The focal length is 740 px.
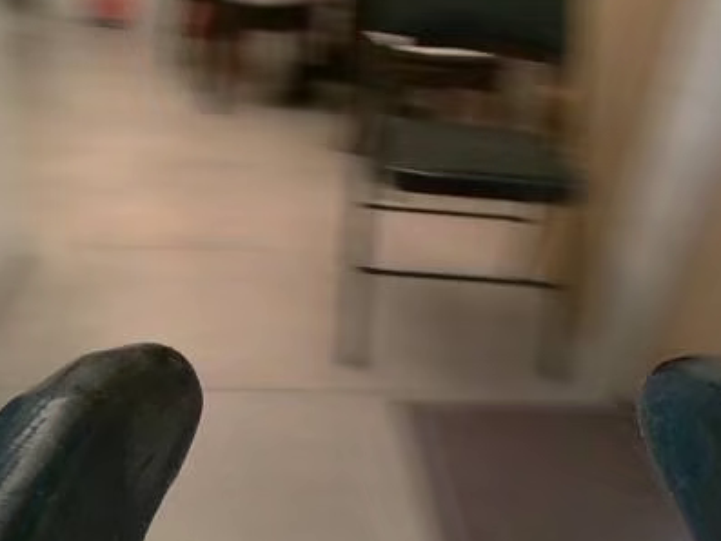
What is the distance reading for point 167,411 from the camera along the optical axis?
92 millimetres

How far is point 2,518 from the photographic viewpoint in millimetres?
61

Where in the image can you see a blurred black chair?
(476,155)

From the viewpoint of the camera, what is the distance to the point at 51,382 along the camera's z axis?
0.081 meters

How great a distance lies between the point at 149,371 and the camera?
0.285 ft

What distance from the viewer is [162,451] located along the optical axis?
0.300ft

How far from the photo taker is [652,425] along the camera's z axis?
0.329ft
